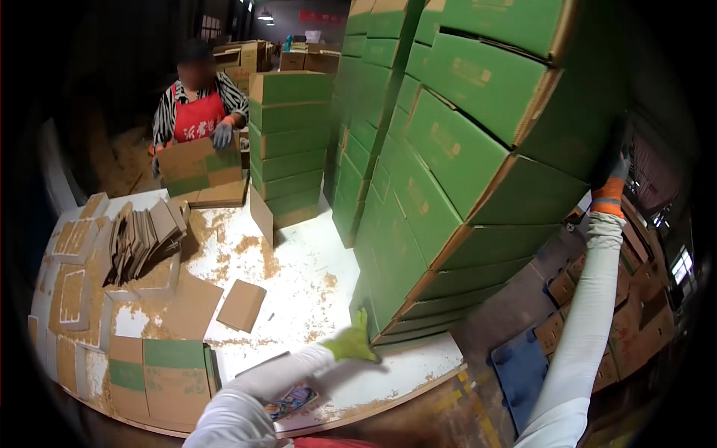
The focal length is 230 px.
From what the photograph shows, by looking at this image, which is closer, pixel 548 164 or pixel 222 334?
pixel 548 164

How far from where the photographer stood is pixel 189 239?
2.575 feet

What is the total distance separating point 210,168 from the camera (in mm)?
936

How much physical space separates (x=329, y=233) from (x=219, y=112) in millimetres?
890

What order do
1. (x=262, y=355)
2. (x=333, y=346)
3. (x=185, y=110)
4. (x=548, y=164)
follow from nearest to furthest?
(x=548, y=164) < (x=333, y=346) < (x=262, y=355) < (x=185, y=110)

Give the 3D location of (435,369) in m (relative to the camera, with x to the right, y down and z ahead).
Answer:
(0.264, 0.530, 0.634)

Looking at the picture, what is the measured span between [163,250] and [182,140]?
24.86 inches

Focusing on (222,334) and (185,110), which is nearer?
(222,334)

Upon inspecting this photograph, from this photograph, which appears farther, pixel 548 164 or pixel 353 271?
pixel 353 271

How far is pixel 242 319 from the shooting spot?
0.63 metres

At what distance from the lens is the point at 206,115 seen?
0.92m

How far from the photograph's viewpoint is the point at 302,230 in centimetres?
99.9

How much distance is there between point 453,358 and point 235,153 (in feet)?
4.27

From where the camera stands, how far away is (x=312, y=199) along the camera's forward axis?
0.96m

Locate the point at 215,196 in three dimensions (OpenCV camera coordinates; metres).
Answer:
(-0.710, -0.103, 0.966)

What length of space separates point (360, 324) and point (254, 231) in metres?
0.66

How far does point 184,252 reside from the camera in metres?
0.75

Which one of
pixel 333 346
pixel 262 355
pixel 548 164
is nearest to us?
pixel 548 164

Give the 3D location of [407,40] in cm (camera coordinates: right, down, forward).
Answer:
(11.8, -43.3, 43.0)

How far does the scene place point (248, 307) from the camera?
66.9 centimetres

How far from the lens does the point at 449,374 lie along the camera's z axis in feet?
2.03

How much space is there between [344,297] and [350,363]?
0.822ft

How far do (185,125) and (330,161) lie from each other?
827 millimetres
